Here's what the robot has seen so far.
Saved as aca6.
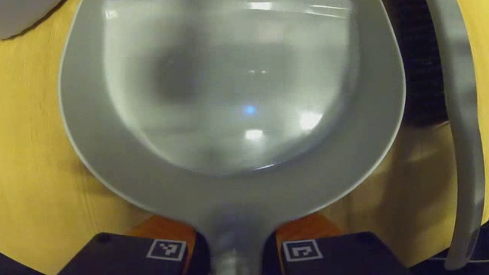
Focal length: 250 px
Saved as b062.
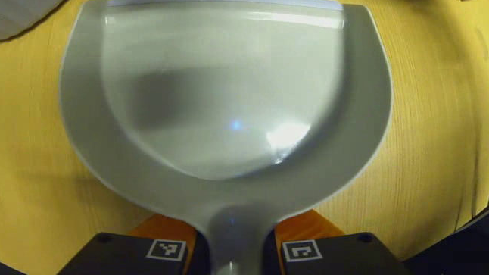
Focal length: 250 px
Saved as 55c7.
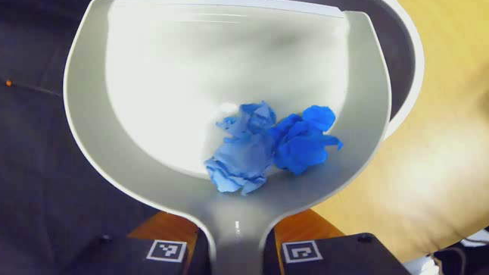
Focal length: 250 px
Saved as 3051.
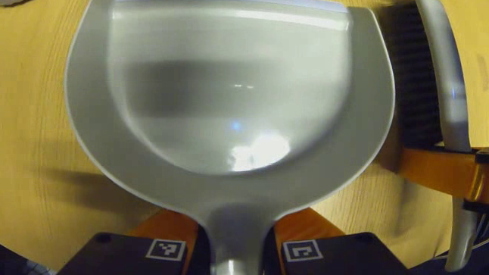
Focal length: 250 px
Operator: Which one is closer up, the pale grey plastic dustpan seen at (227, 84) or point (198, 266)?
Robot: Point (198, 266).
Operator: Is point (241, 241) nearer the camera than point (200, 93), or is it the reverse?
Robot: Point (241, 241).
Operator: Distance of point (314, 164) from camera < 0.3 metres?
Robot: Yep.
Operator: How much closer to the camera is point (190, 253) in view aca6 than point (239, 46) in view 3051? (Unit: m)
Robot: 0.056 metres.
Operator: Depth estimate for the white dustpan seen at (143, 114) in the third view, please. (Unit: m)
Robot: 0.140 metres.
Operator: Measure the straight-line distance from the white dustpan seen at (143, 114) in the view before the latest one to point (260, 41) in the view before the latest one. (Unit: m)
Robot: 0.089 metres.
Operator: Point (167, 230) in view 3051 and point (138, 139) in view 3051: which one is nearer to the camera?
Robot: Point (167, 230) in view 3051.
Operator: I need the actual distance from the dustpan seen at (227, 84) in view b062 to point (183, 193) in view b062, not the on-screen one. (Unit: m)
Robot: 0.078 metres.
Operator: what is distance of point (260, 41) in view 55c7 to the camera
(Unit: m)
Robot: 0.137 metres.
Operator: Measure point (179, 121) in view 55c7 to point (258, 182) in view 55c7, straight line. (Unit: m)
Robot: 0.063 metres.
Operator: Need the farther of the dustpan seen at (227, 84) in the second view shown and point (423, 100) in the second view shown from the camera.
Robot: Point (423, 100) in the second view shown.
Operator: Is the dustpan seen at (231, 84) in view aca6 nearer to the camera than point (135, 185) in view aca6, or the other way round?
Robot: Point (135, 185) in view aca6.
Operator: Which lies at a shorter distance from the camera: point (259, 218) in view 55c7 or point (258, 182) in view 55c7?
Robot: Point (259, 218) in view 55c7.
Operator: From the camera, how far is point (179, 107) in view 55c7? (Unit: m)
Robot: 0.143 metres.
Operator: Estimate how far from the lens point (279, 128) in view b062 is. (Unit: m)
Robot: 0.149 metres.
